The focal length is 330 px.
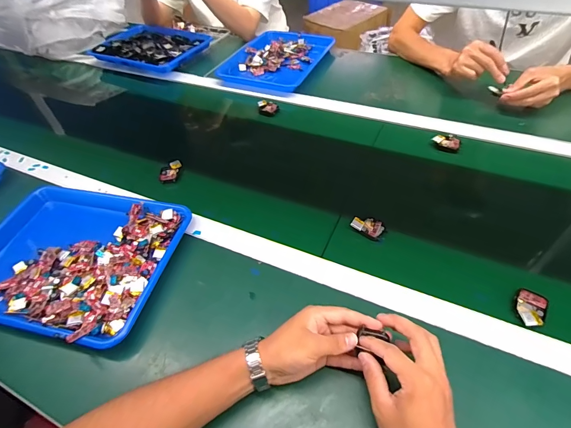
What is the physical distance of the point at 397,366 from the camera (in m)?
0.330

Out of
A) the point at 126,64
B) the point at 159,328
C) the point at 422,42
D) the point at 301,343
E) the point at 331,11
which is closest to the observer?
the point at 301,343

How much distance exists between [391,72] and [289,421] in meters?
0.839

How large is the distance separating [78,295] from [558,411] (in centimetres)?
62.9

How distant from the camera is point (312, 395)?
398 mm

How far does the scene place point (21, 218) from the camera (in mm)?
607

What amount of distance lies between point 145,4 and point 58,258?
2.718ft

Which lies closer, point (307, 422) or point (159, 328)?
point (307, 422)

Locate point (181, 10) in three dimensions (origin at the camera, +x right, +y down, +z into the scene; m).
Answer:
(-0.361, -0.715, 1.175)

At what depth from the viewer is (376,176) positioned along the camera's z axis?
110.0 cm

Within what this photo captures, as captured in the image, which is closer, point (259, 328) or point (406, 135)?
point (259, 328)

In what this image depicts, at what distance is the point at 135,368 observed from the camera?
0.445 m

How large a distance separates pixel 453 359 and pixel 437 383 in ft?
0.406

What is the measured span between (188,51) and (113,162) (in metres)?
1.083

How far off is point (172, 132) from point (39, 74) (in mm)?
929

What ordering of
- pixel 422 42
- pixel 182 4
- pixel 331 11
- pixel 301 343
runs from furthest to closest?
pixel 331 11 > pixel 182 4 > pixel 422 42 > pixel 301 343

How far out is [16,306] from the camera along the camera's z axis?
487 mm

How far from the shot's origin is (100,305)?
0.475 meters

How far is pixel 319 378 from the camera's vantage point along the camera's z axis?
0.408 m

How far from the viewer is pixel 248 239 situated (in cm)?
58.5

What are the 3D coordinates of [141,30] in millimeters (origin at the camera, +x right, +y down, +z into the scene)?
(-461, -589, 1080)

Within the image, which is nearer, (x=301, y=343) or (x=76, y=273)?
(x=301, y=343)

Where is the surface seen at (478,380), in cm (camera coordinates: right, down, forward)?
(23.4, 20.2, 39.9)
